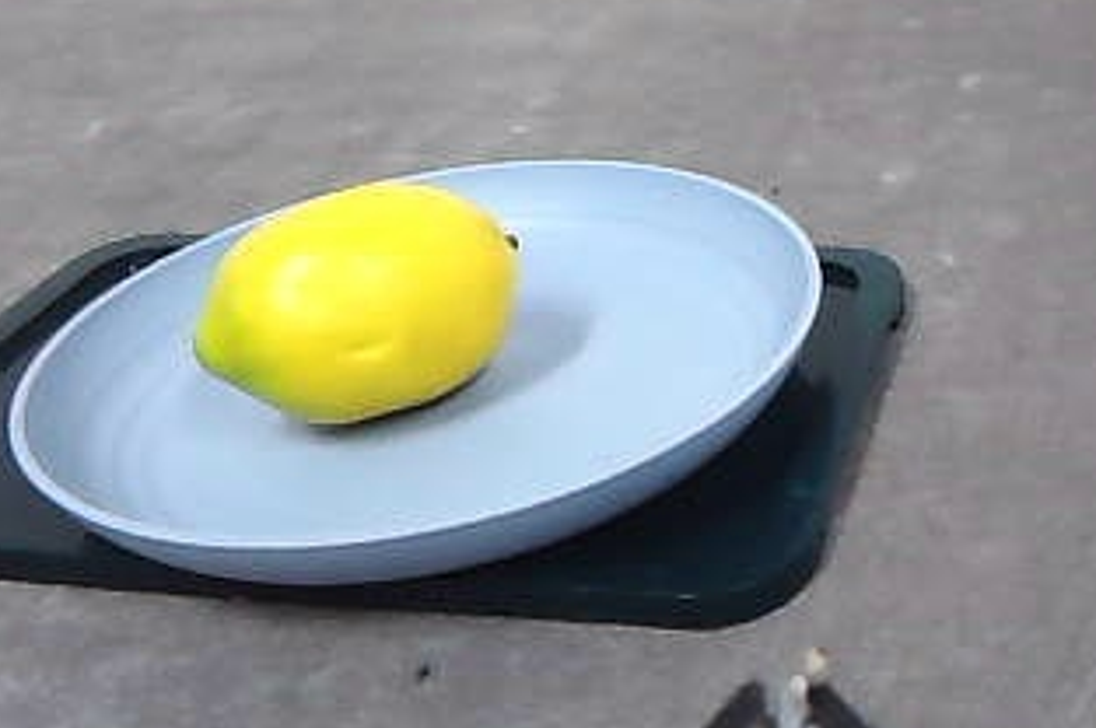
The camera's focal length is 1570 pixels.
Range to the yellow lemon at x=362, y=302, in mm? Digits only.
363
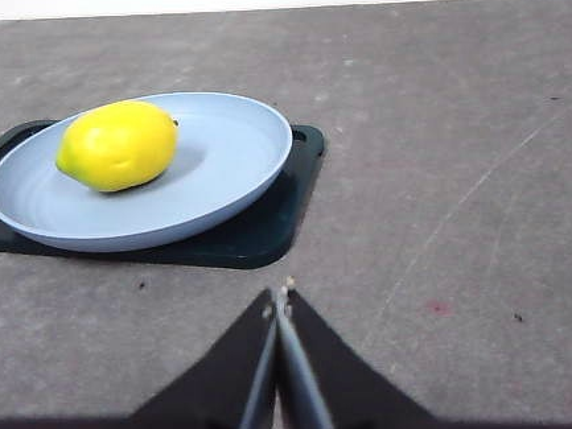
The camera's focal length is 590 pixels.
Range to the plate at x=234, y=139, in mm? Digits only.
435
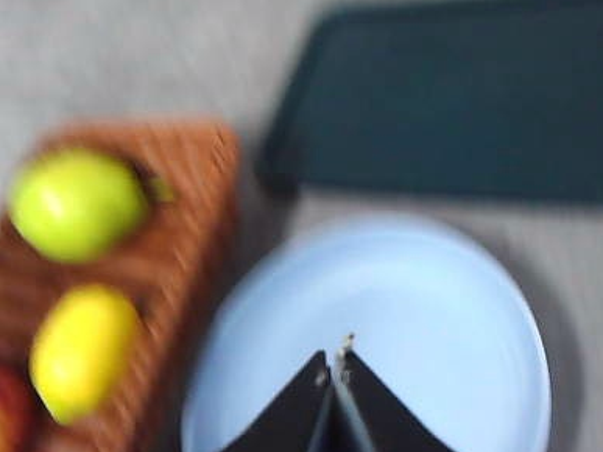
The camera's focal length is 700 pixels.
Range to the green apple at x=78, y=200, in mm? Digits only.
452
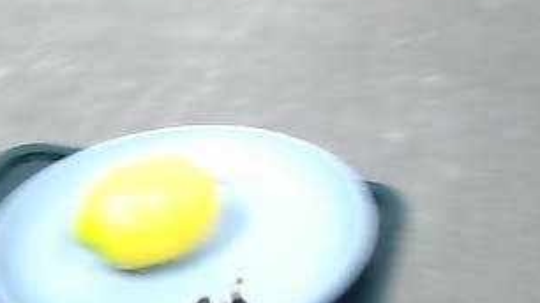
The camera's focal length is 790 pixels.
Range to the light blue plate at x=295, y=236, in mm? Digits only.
420
